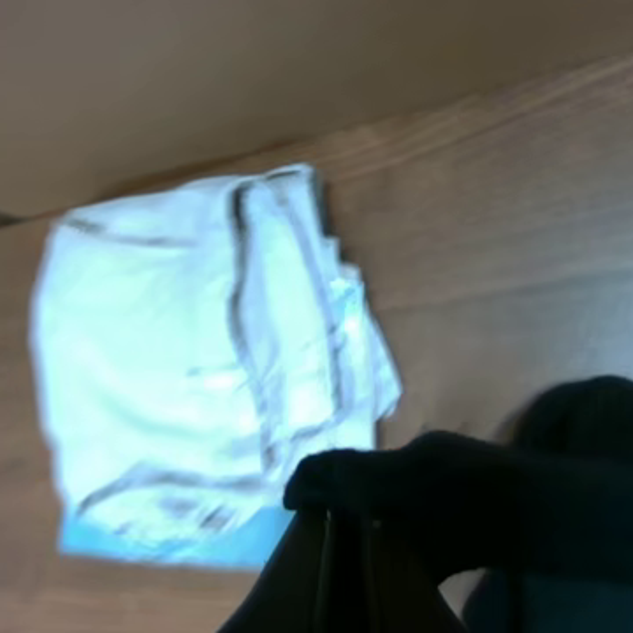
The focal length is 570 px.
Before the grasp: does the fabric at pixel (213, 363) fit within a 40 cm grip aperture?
Yes
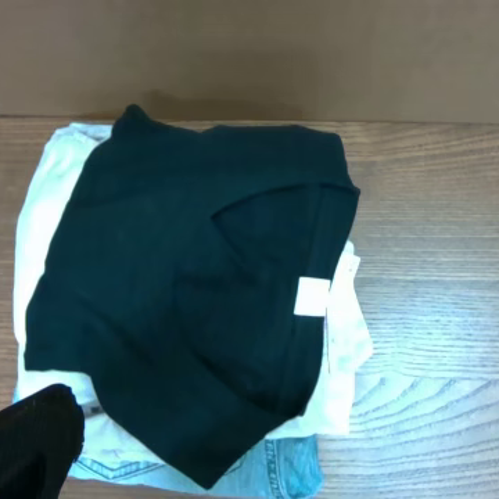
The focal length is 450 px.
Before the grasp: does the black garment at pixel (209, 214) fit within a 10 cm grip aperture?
No
